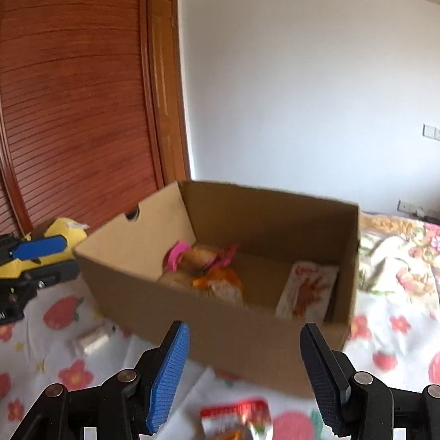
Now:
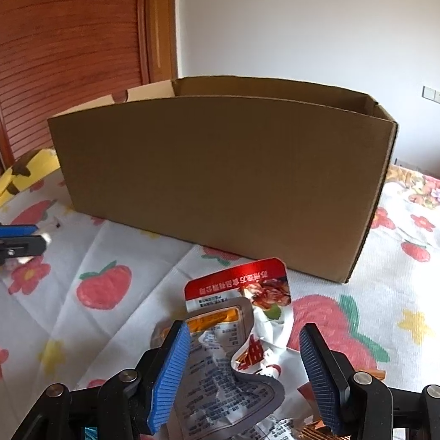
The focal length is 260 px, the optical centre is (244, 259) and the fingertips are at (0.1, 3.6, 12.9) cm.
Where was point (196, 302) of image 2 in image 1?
[209, 420]
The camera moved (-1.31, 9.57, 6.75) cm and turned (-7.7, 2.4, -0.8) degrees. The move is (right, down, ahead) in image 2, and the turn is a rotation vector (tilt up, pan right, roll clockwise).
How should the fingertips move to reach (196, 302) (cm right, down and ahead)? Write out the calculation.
Match in image 1: (209, 420)
Lens distortion: too large to triangulate
Estimated depth ≈ 16.0 cm
Right of the camera = (x − centre x) × depth ÷ focal length = (196 − 244) × 16.0 ÷ 260 = -3.0 cm
Down from the camera = (y − centre y) × depth ÷ focal length = (302 − 259) × 16.0 ÷ 260 = 2.6 cm
Offset = (right, down, depth) − fingertips = (-3.0, 2.6, 16.0) − (0.1, 3.6, 12.9) = (-3.1, -1.0, 3.1) cm
Between the fingers? no
